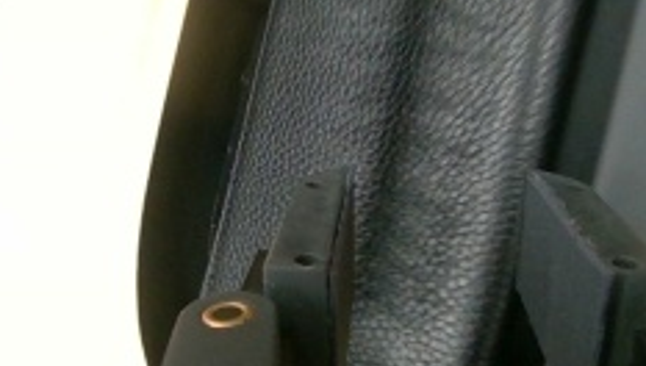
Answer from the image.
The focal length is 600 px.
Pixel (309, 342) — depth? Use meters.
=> Looks like 0.08 meters.
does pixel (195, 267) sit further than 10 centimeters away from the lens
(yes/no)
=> Yes
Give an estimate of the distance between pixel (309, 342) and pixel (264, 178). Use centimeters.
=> About 11 centimeters, straight-line.
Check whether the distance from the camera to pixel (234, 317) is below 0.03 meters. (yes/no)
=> No
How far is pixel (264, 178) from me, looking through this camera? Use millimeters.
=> 183 millimeters, roughly.
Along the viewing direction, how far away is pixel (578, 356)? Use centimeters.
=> Around 8 centimeters.
